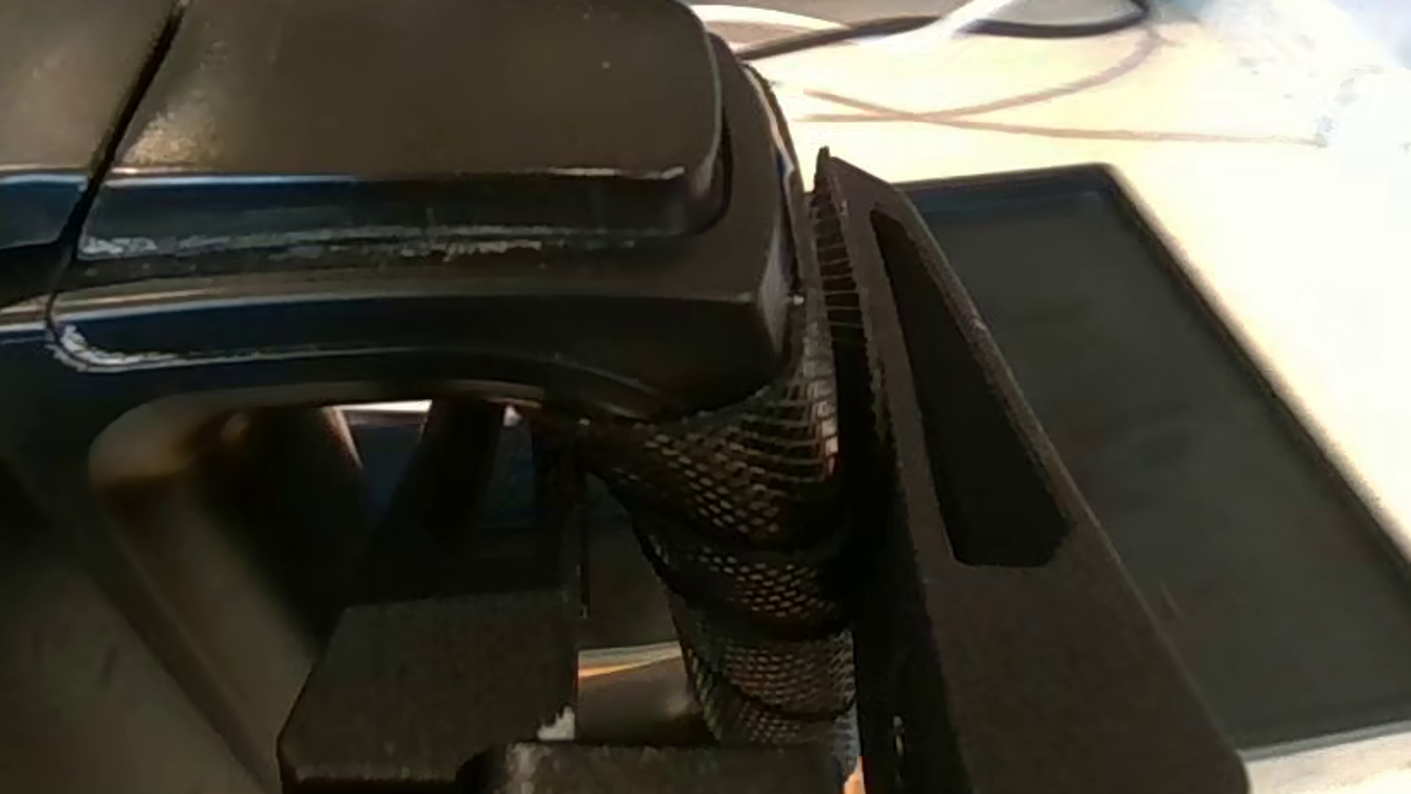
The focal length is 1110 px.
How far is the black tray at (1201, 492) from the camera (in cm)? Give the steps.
Actual size ≈ 24.7 cm
Edge pixels: (956, 180), (1385, 727)
Size in the image = √((1385 − 956)² + (727 − 180)²) = 695 px
Depth = focal length × actual size / size in the image = 1110 × 24.7 / 695 = 39.4 cm
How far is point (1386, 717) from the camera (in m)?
0.32
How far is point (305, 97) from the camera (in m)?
0.09
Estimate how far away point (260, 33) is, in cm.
9.2
